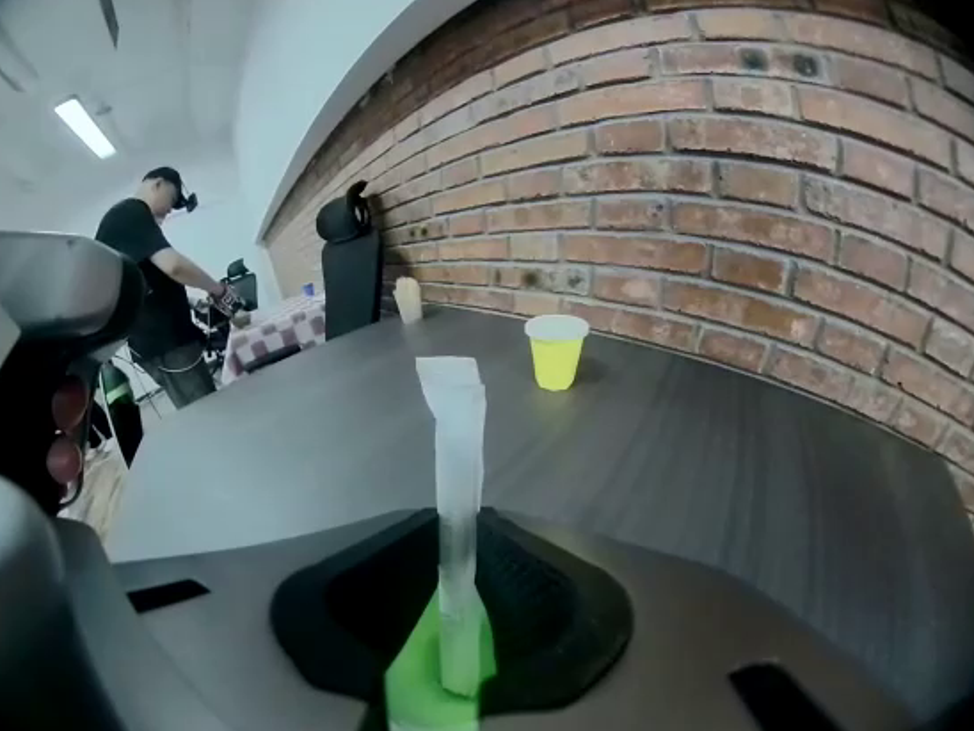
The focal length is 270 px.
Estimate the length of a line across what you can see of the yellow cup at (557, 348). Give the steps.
True size ~ 9.4 cm
Endpoints: (557, 315), (557, 390)
Size in pixels = 390 - 315 = 75 px
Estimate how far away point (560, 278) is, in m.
0.450
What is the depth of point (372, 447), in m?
0.281
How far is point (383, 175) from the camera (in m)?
0.675
